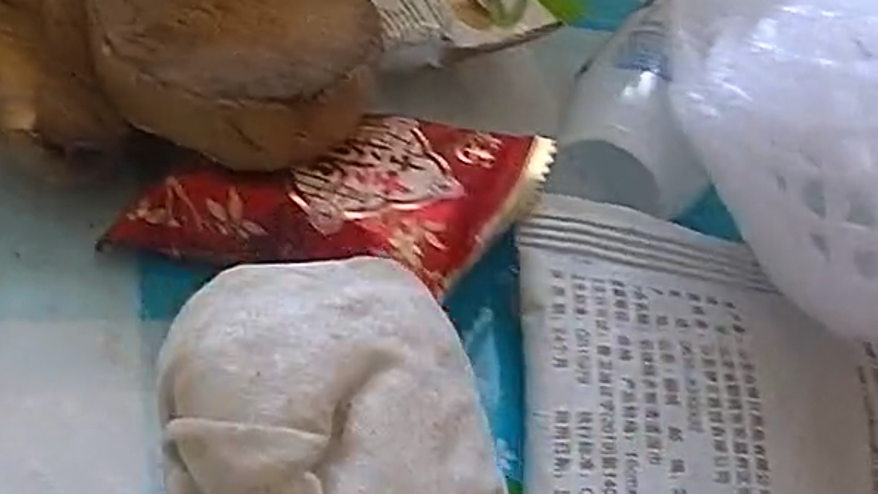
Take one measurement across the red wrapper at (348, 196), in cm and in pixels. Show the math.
Actual size ≈ 6.5 cm
Edges: (168, 175), (516, 216)
Size in the image = √((516 − 168)² + (216 − 175)²) = 350 px
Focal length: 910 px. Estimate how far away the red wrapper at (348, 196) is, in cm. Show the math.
Depth = focal length × actual size / size in the image = 910 × 6.5 / 350 = 16.9 cm
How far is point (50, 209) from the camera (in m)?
0.180
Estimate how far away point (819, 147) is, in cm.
12.1
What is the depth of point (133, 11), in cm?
16.8
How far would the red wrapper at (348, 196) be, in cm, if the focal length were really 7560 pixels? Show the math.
Depth = focal length × actual size / size in the image = 7560 × 6.5 / 350 = 140.4 cm
